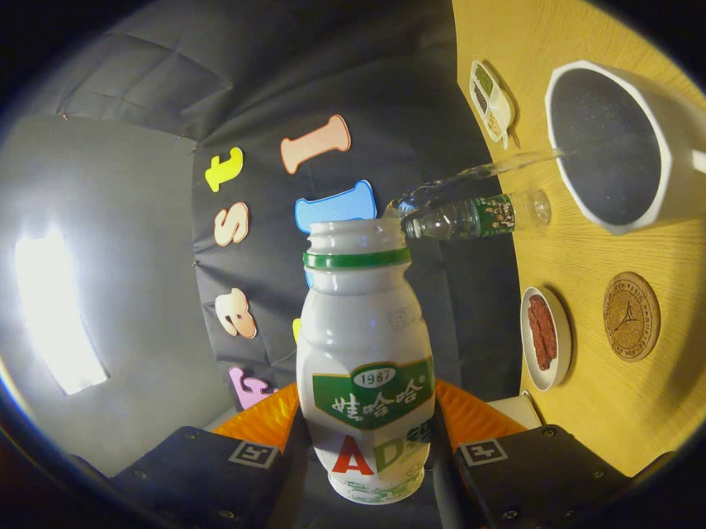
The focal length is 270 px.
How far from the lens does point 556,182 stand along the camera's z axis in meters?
0.24

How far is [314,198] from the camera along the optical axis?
0.85m

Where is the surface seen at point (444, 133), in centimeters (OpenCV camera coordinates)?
(25.8, -44.4, 67.2)

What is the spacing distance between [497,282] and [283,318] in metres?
0.71

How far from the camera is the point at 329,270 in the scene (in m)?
0.09

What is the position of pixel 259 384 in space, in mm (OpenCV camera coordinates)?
(-401, 568, 986)

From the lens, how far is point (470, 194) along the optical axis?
26.25 inches

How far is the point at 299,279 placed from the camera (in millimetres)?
884

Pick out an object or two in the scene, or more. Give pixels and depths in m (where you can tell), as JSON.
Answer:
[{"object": "round cork coaster", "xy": [632, 316]}, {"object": "clear water bottle", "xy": [479, 215]}, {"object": "cup", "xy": [623, 145]}, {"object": "small white dish", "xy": [546, 337], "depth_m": 0.298}, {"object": "table", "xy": [672, 375]}]

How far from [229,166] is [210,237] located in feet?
1.15

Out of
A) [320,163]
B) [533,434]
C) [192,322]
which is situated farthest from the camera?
[192,322]

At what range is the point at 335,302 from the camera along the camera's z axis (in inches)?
3.44

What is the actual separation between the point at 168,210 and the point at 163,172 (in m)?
0.21

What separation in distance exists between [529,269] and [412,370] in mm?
507

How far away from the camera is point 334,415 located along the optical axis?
8.3 cm

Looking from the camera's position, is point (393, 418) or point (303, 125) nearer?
point (393, 418)

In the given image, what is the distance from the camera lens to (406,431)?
0.277 feet

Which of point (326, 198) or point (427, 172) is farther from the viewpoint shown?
point (326, 198)
